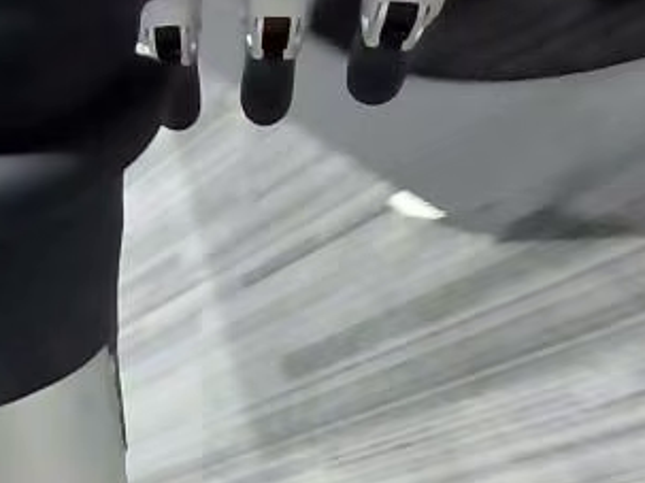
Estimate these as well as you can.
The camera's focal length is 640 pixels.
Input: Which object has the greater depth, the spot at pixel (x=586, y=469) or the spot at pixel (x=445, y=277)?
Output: the spot at pixel (x=445, y=277)
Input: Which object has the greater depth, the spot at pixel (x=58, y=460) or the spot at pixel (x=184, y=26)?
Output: the spot at pixel (x=184, y=26)
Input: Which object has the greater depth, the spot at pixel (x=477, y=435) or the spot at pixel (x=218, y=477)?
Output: the spot at pixel (x=218, y=477)
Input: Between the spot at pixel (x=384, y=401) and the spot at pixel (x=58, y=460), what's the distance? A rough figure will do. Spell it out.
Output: six hundred fifty millimetres
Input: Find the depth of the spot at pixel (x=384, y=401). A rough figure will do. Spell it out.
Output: six hundred eighty-eight millimetres
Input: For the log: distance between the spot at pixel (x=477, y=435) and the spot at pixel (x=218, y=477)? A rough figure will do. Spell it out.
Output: three hundred eleven millimetres
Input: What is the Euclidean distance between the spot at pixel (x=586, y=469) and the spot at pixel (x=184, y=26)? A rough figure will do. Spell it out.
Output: five hundred sixty-seven millimetres
